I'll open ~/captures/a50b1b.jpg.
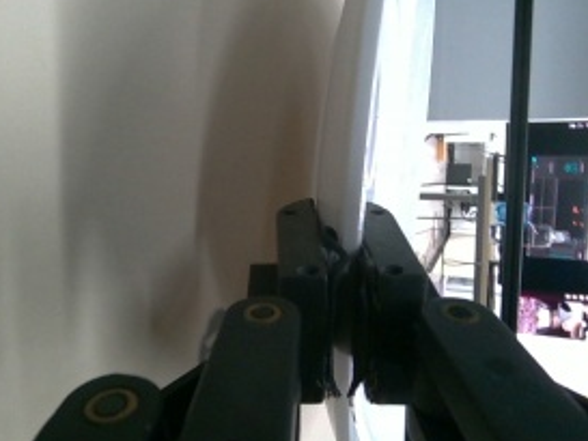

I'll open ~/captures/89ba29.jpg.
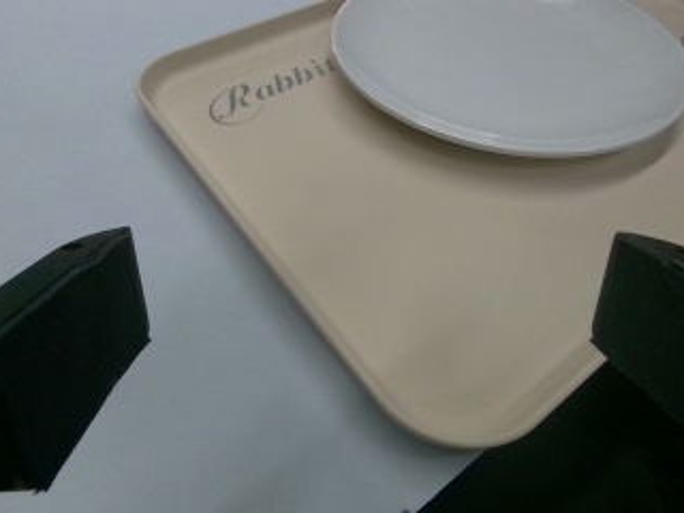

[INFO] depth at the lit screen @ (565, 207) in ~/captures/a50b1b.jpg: 171 cm
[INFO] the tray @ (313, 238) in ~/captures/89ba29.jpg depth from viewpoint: 20 cm
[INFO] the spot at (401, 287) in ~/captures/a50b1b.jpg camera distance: 8 cm
